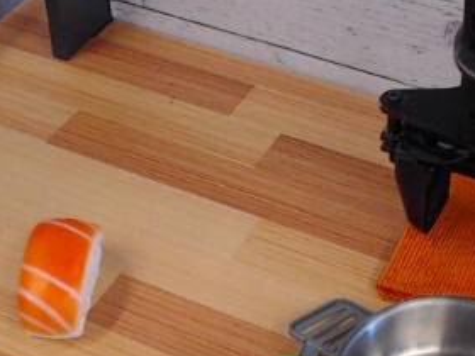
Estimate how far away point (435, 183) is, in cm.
44.6
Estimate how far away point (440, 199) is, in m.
0.463
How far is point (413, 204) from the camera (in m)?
0.451
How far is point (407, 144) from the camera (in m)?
0.429
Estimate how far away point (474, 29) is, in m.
0.366
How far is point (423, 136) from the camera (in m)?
0.427
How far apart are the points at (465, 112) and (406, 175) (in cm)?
5.0
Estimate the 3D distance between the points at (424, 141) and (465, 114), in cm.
3.4
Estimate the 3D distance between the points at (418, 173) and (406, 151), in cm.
1.1
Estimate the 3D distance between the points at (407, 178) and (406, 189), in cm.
0.7
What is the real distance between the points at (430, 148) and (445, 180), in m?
0.033
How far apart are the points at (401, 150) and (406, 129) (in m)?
0.009
